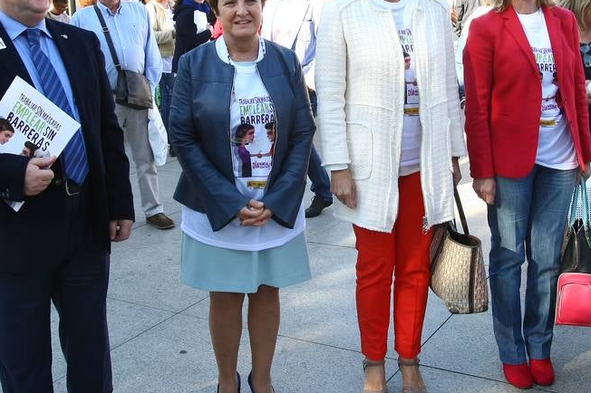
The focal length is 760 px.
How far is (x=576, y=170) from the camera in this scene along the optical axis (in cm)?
322

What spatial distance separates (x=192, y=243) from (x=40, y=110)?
2.72ft

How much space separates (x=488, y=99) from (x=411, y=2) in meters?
0.53

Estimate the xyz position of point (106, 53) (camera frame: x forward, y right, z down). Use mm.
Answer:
(5674, -1410, -1072)

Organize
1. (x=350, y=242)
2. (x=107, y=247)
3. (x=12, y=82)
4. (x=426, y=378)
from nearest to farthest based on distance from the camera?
(x=12, y=82), (x=107, y=247), (x=426, y=378), (x=350, y=242)

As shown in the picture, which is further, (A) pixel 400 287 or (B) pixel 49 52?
(A) pixel 400 287

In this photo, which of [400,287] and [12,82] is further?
[400,287]

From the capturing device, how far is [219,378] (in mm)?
3249

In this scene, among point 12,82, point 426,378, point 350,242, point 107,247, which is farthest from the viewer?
point 350,242

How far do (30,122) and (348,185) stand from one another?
1.22 meters

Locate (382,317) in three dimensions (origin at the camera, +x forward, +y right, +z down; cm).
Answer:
(324, 37, 50)

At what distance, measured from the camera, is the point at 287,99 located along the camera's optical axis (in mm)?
2998

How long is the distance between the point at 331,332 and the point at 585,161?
1.59 m

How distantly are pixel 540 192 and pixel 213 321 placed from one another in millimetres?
1495

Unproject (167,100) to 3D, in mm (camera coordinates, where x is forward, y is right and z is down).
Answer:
(7995, -1342, -1012)

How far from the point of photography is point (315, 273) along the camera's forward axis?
4883 millimetres

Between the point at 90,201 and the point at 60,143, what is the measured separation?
0.33m

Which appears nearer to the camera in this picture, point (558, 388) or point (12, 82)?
point (12, 82)

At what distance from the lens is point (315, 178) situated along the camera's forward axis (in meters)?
6.11

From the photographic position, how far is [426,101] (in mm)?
3010

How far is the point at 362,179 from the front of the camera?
10.0ft

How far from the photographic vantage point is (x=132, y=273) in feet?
16.6

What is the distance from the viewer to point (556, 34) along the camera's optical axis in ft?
10.3
